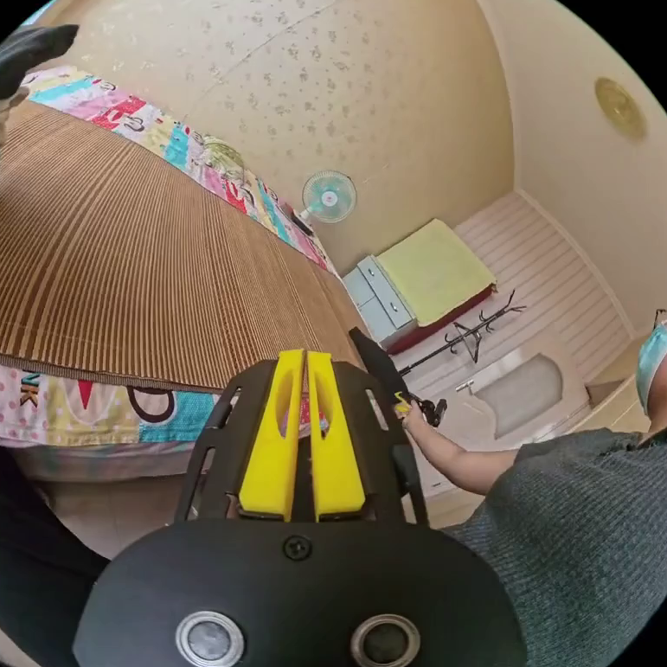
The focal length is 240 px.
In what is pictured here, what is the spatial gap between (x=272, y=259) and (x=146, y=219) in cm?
54.6

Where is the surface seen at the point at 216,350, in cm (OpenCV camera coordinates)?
(-22.3, 3.0, 43.2)

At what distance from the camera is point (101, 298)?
26.6 centimetres

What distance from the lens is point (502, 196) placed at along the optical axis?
2.71 metres

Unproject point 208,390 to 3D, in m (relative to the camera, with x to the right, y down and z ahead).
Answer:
(-0.215, 0.096, 0.380)

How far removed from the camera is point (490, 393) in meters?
2.43

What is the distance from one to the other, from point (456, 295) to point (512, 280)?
888mm

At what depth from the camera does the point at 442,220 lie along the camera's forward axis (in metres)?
2.79

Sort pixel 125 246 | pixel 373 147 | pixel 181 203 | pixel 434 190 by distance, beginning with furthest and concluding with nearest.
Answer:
pixel 434 190
pixel 373 147
pixel 181 203
pixel 125 246

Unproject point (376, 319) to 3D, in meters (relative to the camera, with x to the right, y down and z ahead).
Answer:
(0.462, -0.151, 2.603)

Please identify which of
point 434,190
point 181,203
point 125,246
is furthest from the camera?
point 434,190

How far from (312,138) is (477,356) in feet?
8.76

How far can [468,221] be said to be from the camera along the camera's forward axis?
2.89 metres

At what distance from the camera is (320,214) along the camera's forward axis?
1.77m

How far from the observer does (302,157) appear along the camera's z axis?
1602mm

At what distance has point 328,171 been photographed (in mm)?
1589

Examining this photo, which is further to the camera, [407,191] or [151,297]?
[407,191]

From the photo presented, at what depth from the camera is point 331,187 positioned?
1644mm

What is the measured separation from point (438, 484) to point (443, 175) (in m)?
3.35

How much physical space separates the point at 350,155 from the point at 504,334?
7.986 feet

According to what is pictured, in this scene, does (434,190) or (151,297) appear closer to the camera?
(151,297)

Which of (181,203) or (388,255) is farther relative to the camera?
(388,255)

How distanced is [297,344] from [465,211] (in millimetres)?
3206
